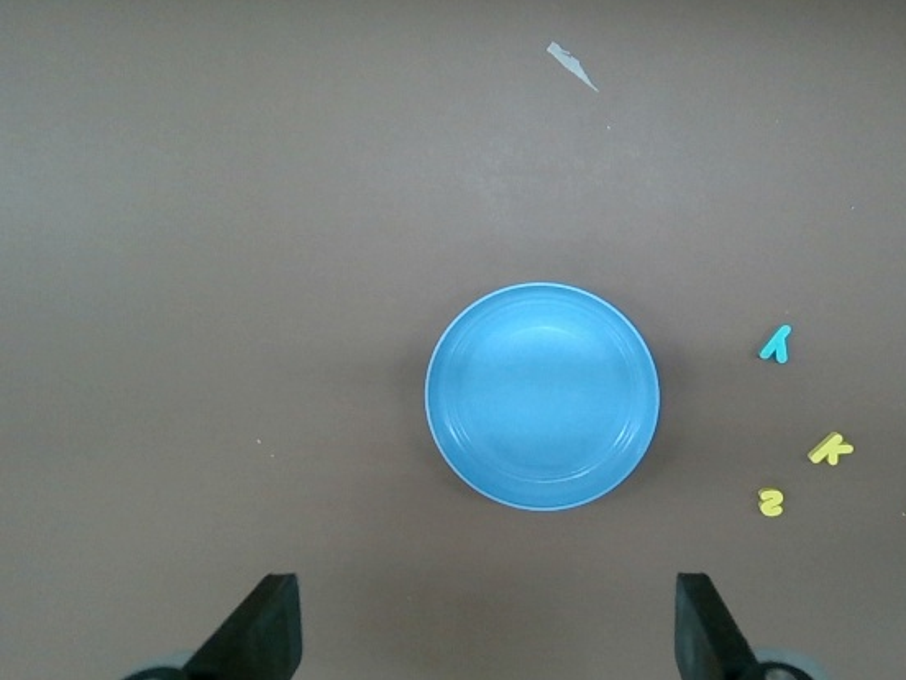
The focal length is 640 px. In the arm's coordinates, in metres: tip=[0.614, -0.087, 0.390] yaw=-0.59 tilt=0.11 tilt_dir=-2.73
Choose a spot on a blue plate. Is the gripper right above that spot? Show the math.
Blue plate: pixel (542, 373)
Where the gripper would land: (544, 337)
Offset right in the image: about -0.002 m
Offset up in the image: about -0.031 m
Image right, in the arm's axes = (cos(yaw), sin(yaw)) = (cos(-0.59), sin(-0.59)) = (0.831, -0.556)
Image up, in the arm's axes = (-sin(yaw), cos(yaw)) = (0.556, 0.831)
Move = offset right * image right + offset up * image up = -0.002 * (0.831, -0.556) + (-0.031) * (0.556, 0.831) = (-0.019, -0.025) m
New position = tip + move = (0.614, -0.087) + (-0.019, -0.025) = (0.595, -0.112) m
Length of the move = sqrt((-0.019)^2 + (-0.025)^2) = 0.031 m
Lined up (within 0.02 m)? 0.031 >= 0.02, so no
